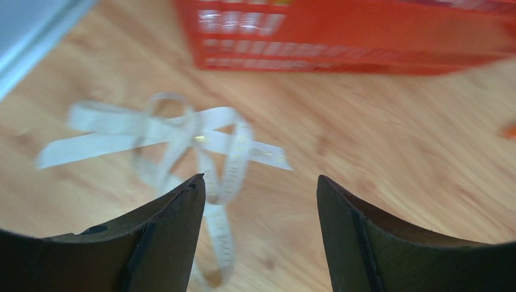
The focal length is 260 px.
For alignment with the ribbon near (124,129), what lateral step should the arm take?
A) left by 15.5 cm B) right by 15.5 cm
A) left by 15.5 cm

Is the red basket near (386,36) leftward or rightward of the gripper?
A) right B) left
A) right

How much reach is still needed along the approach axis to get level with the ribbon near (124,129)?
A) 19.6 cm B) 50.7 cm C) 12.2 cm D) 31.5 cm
C) 12.2 cm

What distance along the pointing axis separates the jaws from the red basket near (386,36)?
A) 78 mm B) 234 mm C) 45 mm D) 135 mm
D) 135 mm

